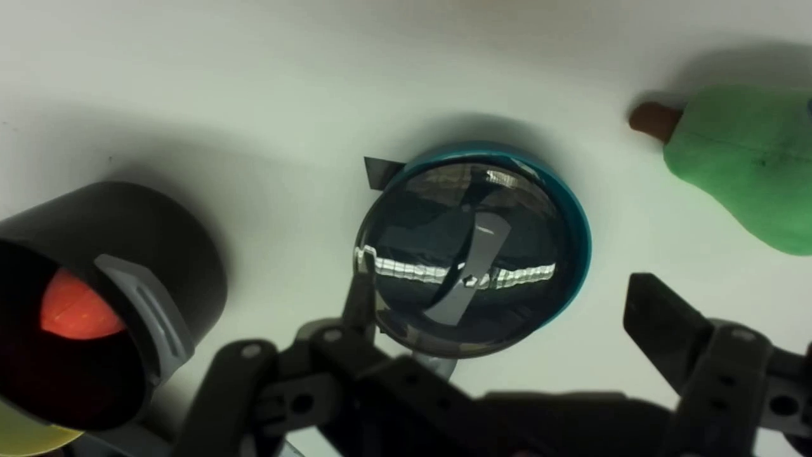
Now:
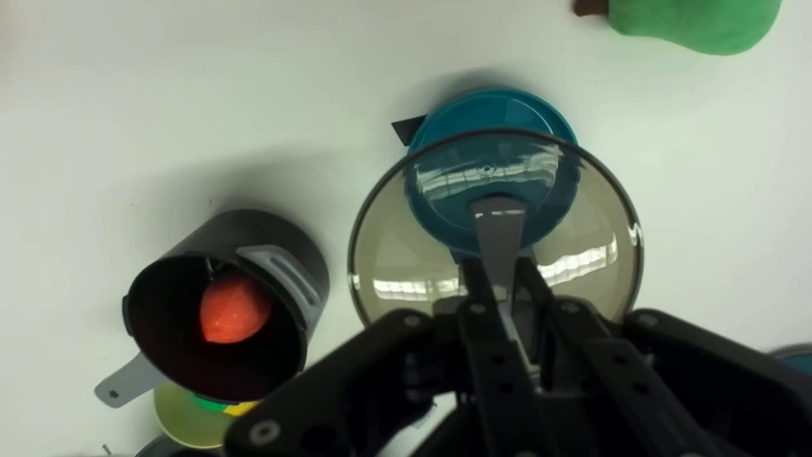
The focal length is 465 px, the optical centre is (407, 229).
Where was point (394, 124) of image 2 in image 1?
[368, 159]
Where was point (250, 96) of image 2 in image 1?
[199, 54]
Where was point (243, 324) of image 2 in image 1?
[93, 326]
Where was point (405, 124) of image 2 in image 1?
[381, 162]
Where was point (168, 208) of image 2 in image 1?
[52, 145]
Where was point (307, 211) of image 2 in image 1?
[228, 215]
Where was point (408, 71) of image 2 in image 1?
[408, 106]
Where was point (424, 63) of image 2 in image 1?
[429, 105]
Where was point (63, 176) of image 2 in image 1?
out of view
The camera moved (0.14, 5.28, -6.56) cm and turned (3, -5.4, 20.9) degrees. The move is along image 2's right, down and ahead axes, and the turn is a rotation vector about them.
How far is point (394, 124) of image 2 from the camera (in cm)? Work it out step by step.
Same point in image 1: (368, 159)
Lens distortion: small
With the camera's turn undone = (368, 159) rotated by (-3, 5.4, -20.9) degrees = (393, 194)
Parallax in y = 194 - 124 = 70 px
Pixels from centre = 194 - 229 = -35 px
Depth = (focal length * move down - pixels from centre * move ahead) / parallax = (465 * 5.28 - (-35) * (-6.56)) / 70 = (2455.2 - 229.6) / 70 = 2225.6 / 70 = 31.8 cm
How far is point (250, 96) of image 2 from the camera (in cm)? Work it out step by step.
Same point in image 1: (199, 54)
Lens distortion: small
With the camera's turn undone = (199, 54) rotated by (-3, 5.4, -20.9) degrees = (210, 160)
Parallax in y = 160 - 96 = 64 px
Pixels from centre = 160 - 229 = -69 px
Depth = (focal length * move down - pixels from centre * move ahead) / parallax = (465 * 5.28 - (-69) * (-6.56)) / 64 = (2455.2 - 452.64) / 64 = 2002.56 / 64 = 31.3 cm
